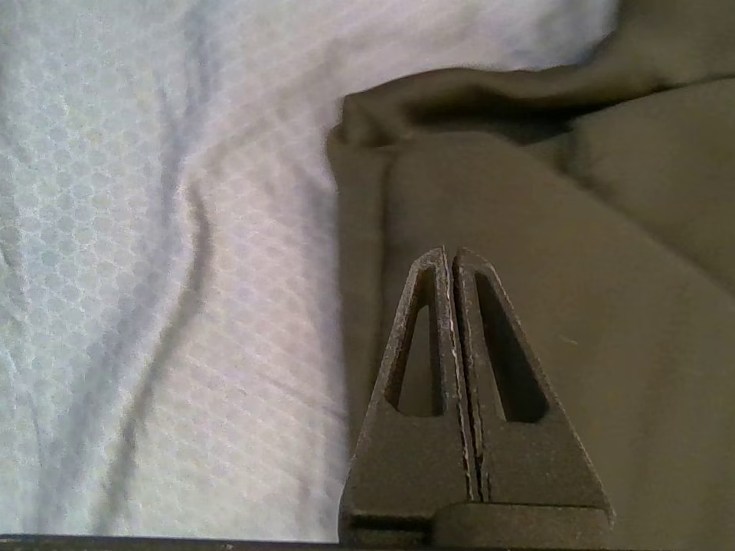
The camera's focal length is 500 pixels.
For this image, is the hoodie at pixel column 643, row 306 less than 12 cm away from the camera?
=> no
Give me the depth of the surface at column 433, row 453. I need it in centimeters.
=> The camera is 7.7 cm from the surface at column 433, row 453.
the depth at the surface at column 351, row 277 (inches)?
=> Looks like 7.4 in.
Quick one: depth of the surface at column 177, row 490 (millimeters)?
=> The camera is 176 mm from the surface at column 177, row 490.
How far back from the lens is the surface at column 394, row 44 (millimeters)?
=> About 204 mm.
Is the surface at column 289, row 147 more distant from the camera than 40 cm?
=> no
